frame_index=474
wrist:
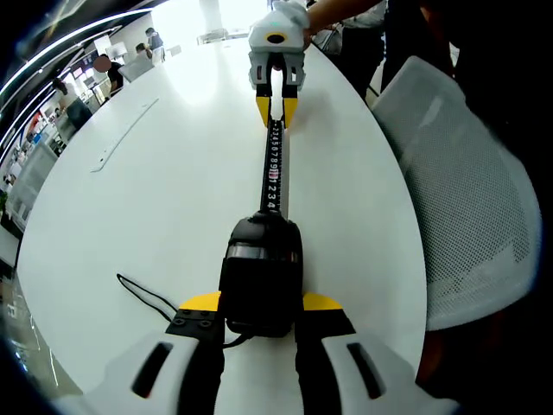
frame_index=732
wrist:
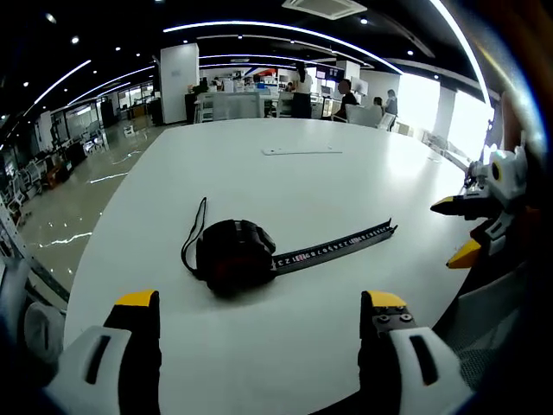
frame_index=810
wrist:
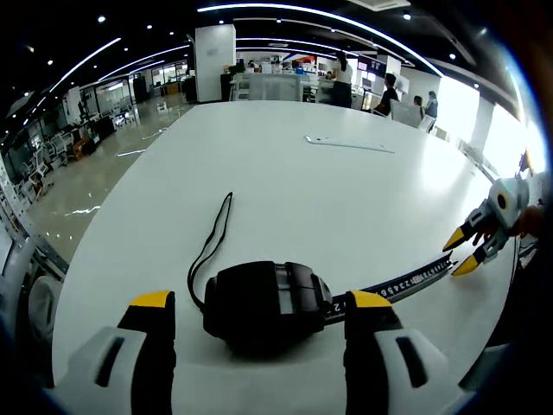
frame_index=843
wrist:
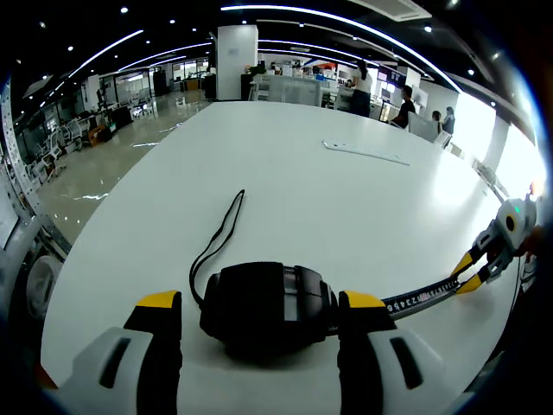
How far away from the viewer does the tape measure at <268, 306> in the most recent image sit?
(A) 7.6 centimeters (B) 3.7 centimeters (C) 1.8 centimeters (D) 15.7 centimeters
A
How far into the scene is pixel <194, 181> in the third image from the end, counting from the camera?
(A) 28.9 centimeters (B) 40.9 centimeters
B
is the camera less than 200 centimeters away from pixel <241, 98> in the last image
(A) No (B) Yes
A
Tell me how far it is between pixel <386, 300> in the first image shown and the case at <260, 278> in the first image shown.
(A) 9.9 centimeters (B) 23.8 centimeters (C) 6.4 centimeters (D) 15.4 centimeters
D
